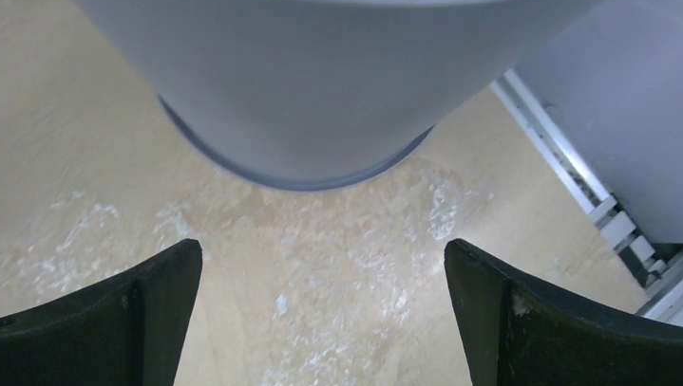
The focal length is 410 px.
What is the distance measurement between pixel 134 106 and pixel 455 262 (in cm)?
27.7

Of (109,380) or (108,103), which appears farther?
(108,103)

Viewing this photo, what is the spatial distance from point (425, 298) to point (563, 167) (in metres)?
0.17

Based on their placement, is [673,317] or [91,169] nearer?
[91,169]

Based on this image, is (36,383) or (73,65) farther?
(73,65)

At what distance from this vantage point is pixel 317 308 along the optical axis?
12.93 inches

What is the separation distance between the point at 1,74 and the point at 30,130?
0.154 ft

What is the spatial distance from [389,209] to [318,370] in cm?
14.3

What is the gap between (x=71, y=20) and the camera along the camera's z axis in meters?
0.31

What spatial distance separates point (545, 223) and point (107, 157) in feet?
1.18

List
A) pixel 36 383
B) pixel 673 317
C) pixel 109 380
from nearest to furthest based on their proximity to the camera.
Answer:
pixel 36 383
pixel 109 380
pixel 673 317

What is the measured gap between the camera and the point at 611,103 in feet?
1.10

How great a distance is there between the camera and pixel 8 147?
0.983 feet

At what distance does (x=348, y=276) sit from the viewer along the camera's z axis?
1.088ft

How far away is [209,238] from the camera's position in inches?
12.52

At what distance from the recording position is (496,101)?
349 mm

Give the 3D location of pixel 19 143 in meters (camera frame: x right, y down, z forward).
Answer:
(-0.245, -0.038, 0.301)

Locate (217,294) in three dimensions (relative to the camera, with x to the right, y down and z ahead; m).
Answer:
(-0.099, 0.080, 0.319)

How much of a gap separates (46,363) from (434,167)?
30.8cm

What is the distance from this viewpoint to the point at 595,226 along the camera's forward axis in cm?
36.0

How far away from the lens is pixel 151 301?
0.10 m

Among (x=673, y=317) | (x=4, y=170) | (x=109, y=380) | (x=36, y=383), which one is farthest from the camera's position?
(x=673, y=317)

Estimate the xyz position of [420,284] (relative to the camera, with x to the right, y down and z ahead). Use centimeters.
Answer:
(6.5, 7.6, 33.9)
